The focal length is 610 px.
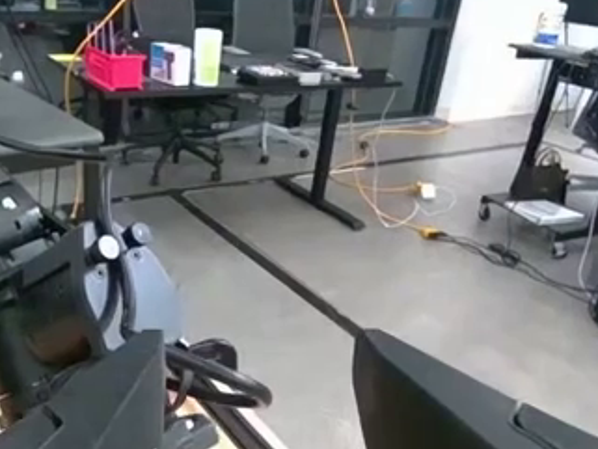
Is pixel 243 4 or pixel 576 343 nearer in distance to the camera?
pixel 576 343

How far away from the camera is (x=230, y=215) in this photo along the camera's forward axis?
10.699 ft

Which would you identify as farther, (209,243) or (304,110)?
(304,110)

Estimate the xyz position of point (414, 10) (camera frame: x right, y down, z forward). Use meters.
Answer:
(0.939, -1.791, 5.306)

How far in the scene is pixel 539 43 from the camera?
3.272 metres

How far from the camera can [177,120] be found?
11.944 ft

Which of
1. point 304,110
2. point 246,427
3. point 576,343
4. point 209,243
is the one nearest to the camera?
point 246,427

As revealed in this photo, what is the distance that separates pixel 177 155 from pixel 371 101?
197.1 centimetres

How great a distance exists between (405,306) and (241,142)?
2118mm

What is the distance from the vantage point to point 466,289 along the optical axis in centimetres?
286.7

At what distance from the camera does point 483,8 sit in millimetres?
5441

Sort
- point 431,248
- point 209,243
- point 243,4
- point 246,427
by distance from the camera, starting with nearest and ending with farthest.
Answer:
1. point 246,427
2. point 209,243
3. point 431,248
4. point 243,4

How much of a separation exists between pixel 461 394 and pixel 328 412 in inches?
77.41

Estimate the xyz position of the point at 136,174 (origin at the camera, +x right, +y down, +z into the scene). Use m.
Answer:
(-0.997, -0.308, 3.614)

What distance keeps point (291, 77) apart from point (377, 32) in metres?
2.758

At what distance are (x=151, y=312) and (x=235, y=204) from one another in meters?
3.124

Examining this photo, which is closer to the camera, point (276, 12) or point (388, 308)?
point (388, 308)

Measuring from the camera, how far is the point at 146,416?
3.34 inches

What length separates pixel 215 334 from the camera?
88.19 inches

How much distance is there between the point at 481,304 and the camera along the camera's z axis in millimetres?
2759

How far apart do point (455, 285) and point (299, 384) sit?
3.678 ft

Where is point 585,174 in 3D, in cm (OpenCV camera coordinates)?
(168.0, -29.3, 386.7)

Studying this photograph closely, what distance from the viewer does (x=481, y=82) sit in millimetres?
5687
